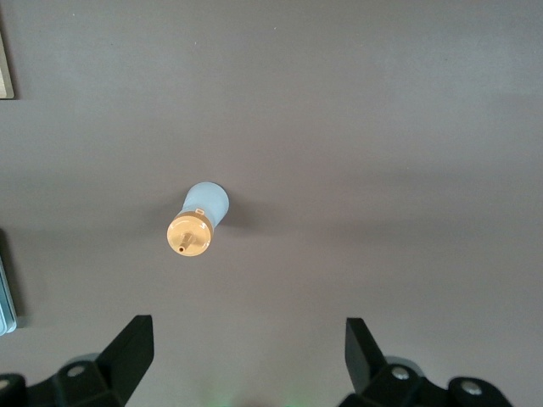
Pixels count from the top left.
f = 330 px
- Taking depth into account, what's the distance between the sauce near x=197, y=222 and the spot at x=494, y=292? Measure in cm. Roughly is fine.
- Estimated: 57 centimetres.
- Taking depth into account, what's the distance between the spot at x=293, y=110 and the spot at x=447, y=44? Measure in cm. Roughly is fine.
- Estimated: 25 centimetres.
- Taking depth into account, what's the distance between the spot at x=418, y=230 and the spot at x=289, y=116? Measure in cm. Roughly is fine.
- Estimated: 30 centimetres.
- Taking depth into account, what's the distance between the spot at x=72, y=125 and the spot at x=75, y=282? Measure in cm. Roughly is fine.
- Estimated: 28 centimetres.
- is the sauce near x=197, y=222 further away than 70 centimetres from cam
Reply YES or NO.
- NO.
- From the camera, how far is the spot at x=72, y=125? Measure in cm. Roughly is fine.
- 51 centimetres, roughly.
